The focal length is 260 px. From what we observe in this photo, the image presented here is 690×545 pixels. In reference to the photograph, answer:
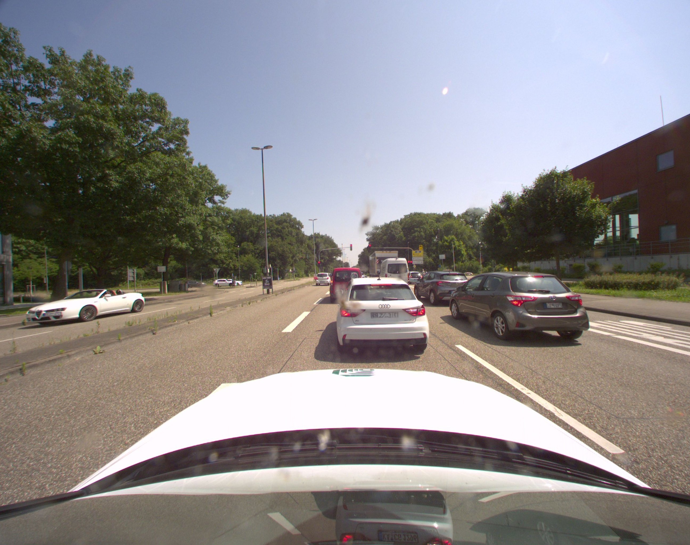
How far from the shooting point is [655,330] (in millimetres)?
6427

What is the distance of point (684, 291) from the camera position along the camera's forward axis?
35.9 ft

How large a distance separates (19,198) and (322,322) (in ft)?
61.2

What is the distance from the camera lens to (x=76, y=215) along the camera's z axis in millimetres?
15570

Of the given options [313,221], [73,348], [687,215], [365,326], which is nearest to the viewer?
[365,326]

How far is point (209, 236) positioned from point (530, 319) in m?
36.7

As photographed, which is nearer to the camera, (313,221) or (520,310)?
(520,310)

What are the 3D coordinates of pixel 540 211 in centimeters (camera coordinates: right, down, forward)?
(1314, -403, 1780)

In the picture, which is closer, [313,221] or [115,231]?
[115,231]

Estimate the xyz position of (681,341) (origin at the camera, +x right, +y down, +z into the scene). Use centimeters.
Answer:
(695, 147, 541)

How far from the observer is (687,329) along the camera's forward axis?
661cm

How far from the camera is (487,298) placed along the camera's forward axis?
6268mm

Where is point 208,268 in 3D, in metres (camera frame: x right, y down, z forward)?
(-39.13, -0.79, 71.41)

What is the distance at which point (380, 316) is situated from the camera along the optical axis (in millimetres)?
4535

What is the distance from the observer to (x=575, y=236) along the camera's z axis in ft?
54.7

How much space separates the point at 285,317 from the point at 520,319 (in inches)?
273

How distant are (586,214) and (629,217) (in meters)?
28.0

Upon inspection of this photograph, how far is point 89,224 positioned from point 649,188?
139ft

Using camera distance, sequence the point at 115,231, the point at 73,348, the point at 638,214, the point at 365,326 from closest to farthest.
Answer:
the point at 365,326 → the point at 73,348 → the point at 115,231 → the point at 638,214

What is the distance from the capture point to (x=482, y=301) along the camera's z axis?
21.0 ft

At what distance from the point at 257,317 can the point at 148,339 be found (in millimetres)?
3359

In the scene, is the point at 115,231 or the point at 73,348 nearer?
the point at 73,348

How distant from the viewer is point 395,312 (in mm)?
4572
